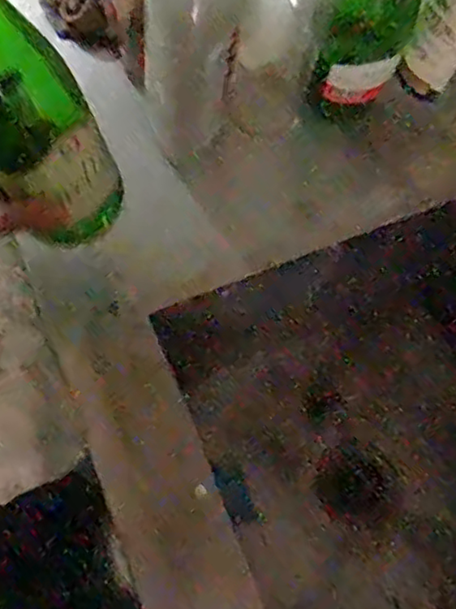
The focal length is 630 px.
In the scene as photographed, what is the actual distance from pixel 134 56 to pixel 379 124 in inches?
10.00

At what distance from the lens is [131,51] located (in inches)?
23.74

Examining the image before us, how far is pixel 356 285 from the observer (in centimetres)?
62.3

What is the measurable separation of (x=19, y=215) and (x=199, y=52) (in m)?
0.24

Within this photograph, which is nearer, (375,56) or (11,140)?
(11,140)

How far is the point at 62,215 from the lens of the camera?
18.08 inches

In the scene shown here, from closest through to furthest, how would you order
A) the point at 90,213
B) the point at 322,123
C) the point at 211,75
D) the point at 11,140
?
the point at 11,140
the point at 90,213
the point at 211,75
the point at 322,123

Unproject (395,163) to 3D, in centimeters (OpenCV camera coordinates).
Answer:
(17.2, -14.5, 65.7)

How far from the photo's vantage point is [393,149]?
65.1cm

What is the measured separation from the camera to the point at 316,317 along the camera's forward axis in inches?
24.54

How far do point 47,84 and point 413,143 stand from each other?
15.21 inches

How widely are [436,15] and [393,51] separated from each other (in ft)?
0.14

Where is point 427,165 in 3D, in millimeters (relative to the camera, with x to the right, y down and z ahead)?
(202, -142, 652)

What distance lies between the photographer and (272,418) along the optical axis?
60.5 cm

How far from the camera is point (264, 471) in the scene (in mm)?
597

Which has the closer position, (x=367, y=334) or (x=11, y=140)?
(x=11, y=140)

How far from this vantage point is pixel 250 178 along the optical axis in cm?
65.4

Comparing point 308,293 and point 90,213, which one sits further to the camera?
point 308,293

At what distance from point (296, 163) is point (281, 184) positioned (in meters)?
0.03

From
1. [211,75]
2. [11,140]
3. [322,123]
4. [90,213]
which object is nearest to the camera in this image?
[11,140]

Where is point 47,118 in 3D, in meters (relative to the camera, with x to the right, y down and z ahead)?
(-0.125, -0.129, 0.428)

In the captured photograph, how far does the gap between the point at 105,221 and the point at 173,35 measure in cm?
19.3

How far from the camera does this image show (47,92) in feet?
1.38
